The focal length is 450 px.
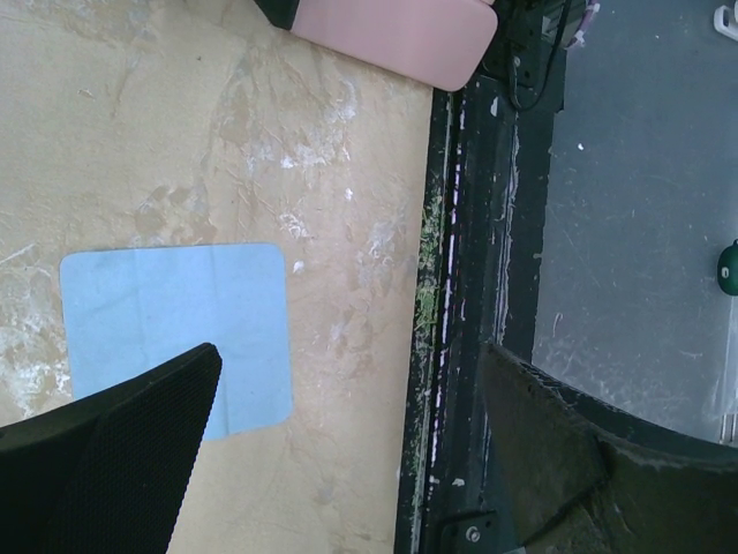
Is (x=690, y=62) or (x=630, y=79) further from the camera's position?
(x=690, y=62)

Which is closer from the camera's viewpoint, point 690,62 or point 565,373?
point 565,373

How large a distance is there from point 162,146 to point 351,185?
0.14 metres

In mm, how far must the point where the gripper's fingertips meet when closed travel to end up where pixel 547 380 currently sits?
63

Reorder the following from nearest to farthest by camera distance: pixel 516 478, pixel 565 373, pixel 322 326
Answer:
pixel 516 478 < pixel 322 326 < pixel 565 373

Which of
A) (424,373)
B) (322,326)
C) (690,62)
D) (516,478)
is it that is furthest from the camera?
(690,62)

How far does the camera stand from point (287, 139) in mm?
329

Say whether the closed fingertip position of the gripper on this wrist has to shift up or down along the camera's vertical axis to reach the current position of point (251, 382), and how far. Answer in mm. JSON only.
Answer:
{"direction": "down", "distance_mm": 49}

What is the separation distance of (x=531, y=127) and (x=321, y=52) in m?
0.22

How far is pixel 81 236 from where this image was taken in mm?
271

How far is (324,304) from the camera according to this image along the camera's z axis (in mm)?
350

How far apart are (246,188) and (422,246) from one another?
0.16 m

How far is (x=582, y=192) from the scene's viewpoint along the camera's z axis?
474 millimetres

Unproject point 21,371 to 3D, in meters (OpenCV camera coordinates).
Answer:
(-0.208, 0.053, 0.261)

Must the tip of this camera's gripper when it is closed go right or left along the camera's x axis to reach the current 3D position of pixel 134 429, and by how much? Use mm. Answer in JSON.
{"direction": "left", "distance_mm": 43}

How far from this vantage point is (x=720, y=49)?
1.917 feet

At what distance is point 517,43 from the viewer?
414 millimetres

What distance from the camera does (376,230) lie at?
1.209ft

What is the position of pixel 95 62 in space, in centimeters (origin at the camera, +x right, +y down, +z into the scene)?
(-17.0, -13.3, 27.0)

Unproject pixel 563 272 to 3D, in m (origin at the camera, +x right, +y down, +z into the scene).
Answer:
(0.196, -0.009, 0.466)

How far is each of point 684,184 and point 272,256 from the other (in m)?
0.53

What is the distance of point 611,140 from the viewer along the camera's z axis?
0.49 metres

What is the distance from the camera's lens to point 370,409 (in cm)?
37.5

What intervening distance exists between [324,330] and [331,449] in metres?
0.10

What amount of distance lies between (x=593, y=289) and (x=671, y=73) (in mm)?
290

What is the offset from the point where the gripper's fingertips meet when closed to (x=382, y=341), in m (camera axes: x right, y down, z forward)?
(0.014, 0.025, 0.229)

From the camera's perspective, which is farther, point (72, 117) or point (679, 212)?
point (679, 212)
